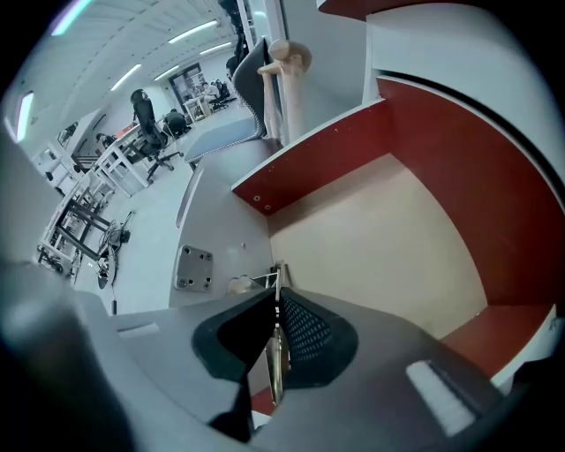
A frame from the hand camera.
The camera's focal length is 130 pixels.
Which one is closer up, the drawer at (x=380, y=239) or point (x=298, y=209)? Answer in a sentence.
Weighing the drawer at (x=380, y=239) against point (x=298, y=209) for camera distance, the nearer is the drawer at (x=380, y=239).

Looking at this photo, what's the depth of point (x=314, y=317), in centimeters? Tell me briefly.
Point (x=314, y=317) lies at roughly 6.4 centimeters from the camera.

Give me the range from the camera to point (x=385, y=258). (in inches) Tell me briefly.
The z-distance from the camera to point (x=385, y=258) is 5.6 inches.

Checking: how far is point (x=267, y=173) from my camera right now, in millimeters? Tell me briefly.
Point (x=267, y=173) is at a depth of 196 millimeters.

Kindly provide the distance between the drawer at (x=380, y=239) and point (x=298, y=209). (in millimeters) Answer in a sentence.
The estimated distance from point (x=298, y=209) to the drawer at (x=380, y=239) is 140 millimeters.

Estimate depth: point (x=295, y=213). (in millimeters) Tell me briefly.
Point (x=295, y=213) lies at roughly 241 millimeters from the camera.

